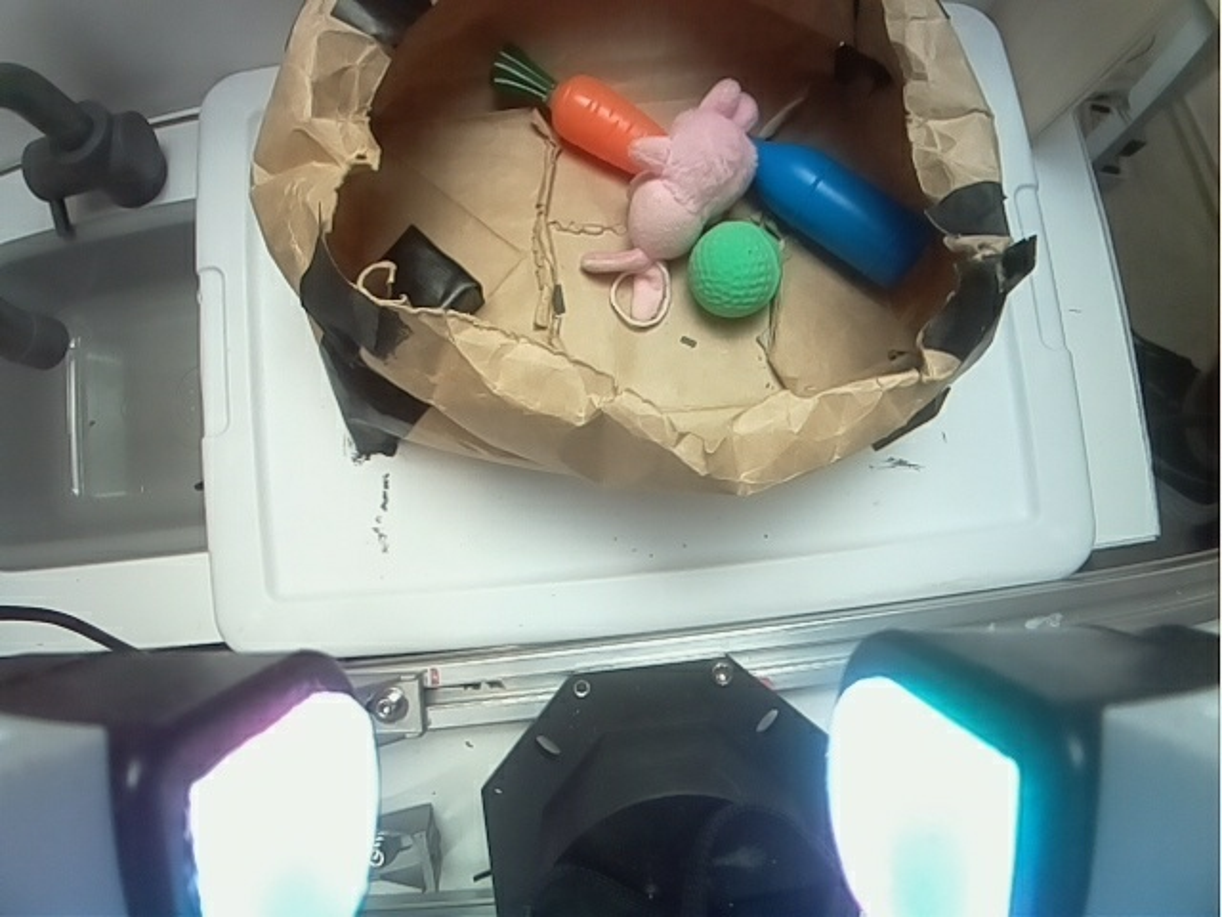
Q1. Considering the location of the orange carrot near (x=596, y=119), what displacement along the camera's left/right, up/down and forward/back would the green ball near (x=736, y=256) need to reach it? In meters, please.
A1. 0.058m to the left, 0.073m up and 0.025m forward

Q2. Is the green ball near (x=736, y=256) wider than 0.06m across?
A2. Nope

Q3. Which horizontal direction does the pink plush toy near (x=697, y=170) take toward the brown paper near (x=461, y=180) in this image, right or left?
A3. Left

